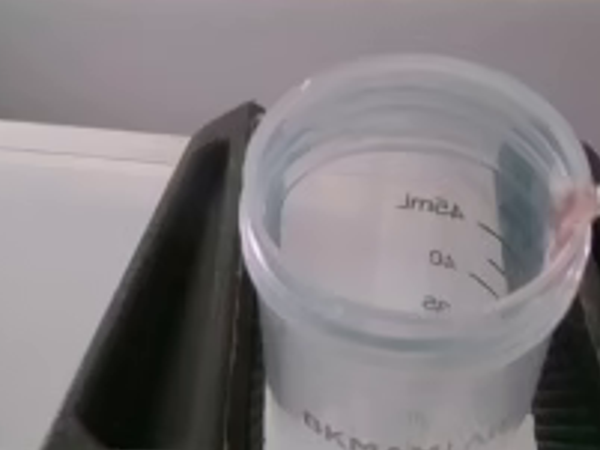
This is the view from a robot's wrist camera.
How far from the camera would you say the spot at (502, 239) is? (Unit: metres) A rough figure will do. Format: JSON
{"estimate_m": 0.11}

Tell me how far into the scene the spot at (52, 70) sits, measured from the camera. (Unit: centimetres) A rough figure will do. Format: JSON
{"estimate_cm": 120}

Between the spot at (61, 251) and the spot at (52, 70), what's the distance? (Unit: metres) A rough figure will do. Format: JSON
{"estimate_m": 0.30}

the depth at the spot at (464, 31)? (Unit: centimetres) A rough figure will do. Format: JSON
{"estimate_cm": 102}

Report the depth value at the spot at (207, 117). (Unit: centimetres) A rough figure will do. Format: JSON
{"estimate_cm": 116}

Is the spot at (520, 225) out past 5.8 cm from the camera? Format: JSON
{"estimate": true}

